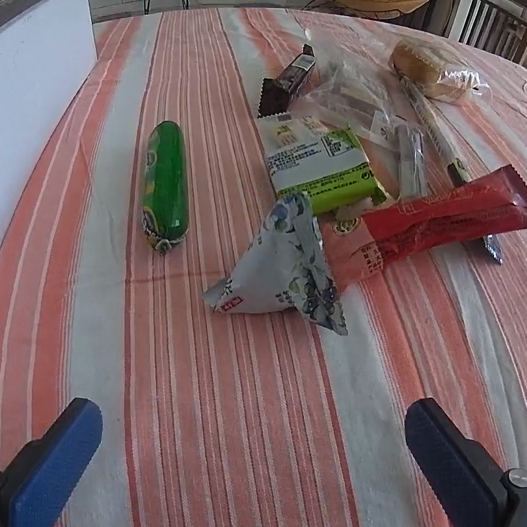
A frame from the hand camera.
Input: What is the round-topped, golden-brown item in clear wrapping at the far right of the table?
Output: It looks like a piece of bread in clear plastic wrapping.
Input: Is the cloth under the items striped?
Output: Yes, the cloth is striped.
Input: Is the green sausage-shaped pack near 164,185 more than 5.3 cm in width?
Output: no
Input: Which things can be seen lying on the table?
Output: Green sausage-shaped pack, silvery pyramid-shaped pouch, red wrapper, light green packet, small dark packet, clear plastic packaging, wrapped bread
